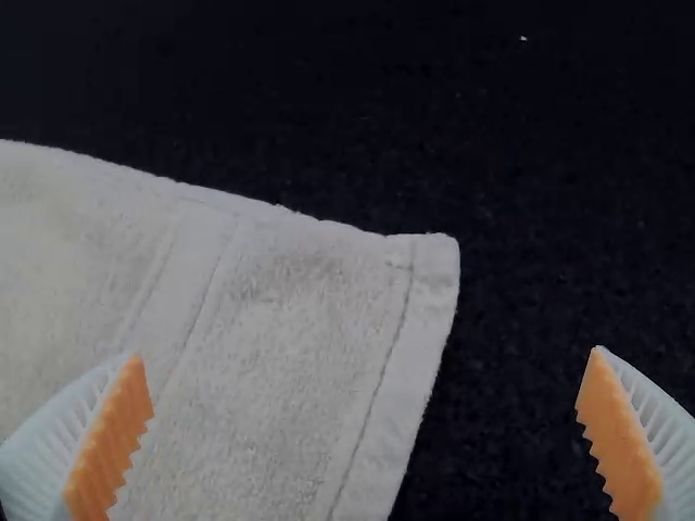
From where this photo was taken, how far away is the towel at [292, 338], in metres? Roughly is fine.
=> 0.16
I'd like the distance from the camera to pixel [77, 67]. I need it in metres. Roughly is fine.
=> 0.23
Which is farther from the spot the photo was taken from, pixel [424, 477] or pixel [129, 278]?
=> pixel [129, 278]
